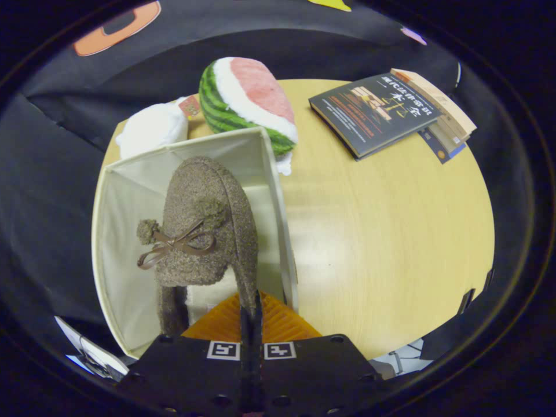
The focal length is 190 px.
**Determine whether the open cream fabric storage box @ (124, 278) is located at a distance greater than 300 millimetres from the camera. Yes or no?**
No.

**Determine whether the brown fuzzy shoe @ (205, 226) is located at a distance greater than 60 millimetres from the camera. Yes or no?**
Yes.

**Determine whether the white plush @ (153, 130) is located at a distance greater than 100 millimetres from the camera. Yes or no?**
Yes.

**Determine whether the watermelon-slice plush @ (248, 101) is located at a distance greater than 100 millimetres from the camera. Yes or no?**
Yes.

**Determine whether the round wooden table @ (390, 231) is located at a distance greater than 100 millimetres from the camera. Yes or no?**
Yes.

